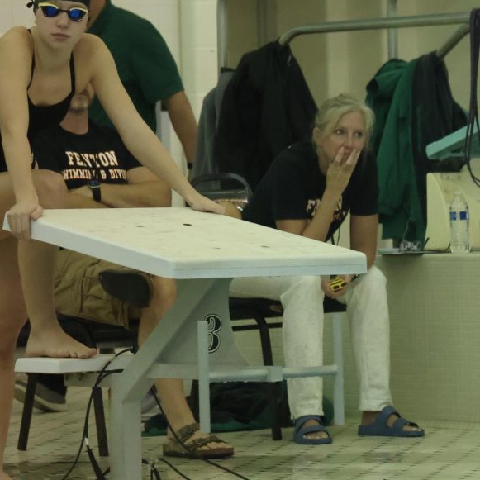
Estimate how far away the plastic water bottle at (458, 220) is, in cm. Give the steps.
Opposite edges: (459, 193), (460, 254)
Actual size: about 23.8 cm
Size in pixels = sqrt((460 - 459)^2 + (254 - 193)^2) = 61 px
Focal length: about 3400 px
Distance from the camera = focal length * actual size / size in pixels = 3400 * 23.8 / 61 = 1326.6 cm
